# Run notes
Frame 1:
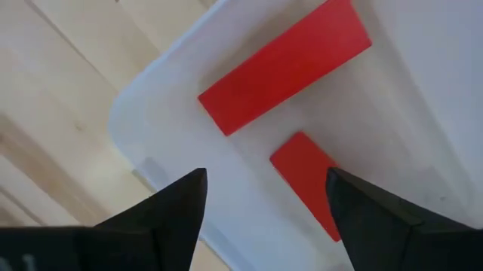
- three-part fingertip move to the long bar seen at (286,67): right by 1.0 centimetres, then up by 4.6 centimetres, then forward by 2.9 centimetres
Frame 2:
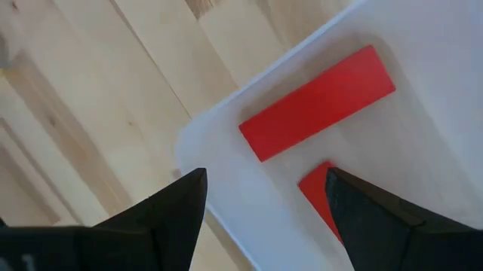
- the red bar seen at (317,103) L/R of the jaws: right
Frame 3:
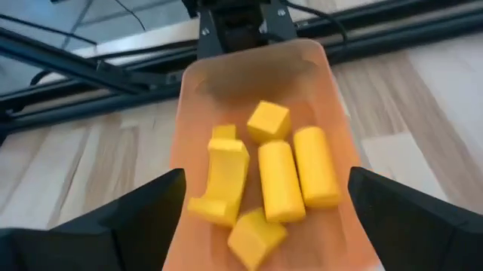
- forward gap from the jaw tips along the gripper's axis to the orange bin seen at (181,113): 12.1 centimetres
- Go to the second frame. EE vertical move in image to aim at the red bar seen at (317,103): up
